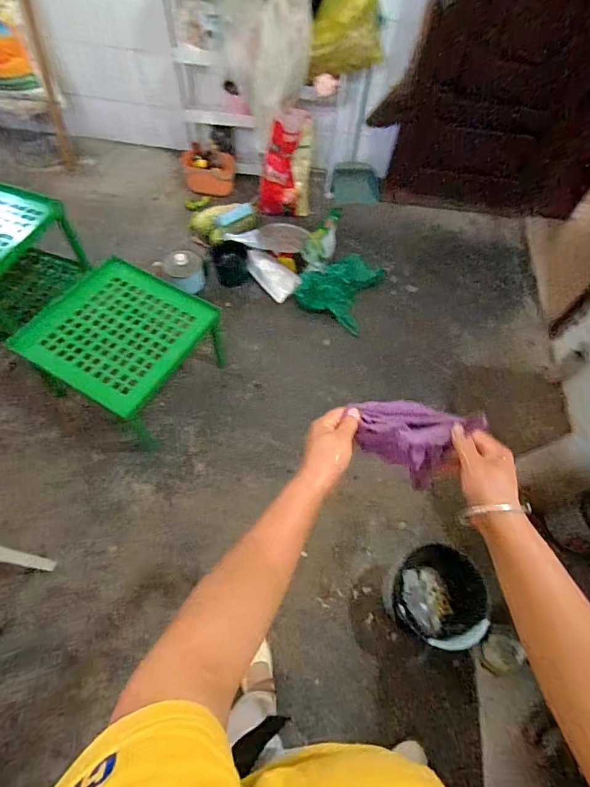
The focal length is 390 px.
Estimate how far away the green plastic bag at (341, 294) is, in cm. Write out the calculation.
Edges: (293, 294), (358, 327)
Actual size: about 33.6 cm
Size in the image = sqrt((358 - 293)^2 + (327 - 294)^2) = 73 px
Depth = focal length * actual size / size in the image = 390 * 33.6 / 73 = 179.5 cm
